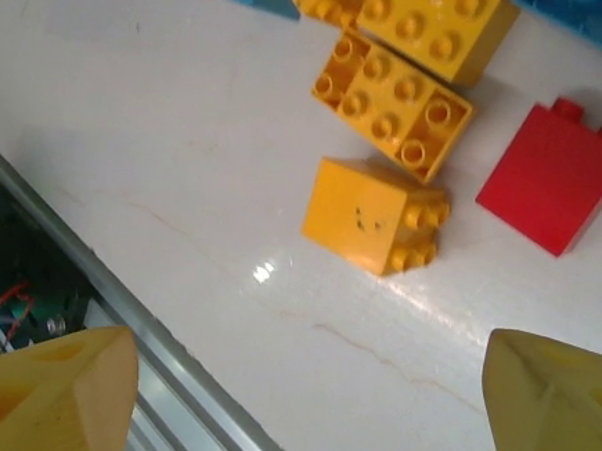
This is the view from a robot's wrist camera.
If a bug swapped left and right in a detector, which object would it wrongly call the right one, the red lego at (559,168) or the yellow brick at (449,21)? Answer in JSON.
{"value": "the yellow brick"}
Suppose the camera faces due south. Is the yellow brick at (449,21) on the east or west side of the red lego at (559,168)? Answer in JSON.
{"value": "east"}
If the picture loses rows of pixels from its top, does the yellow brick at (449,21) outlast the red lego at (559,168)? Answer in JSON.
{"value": "no"}
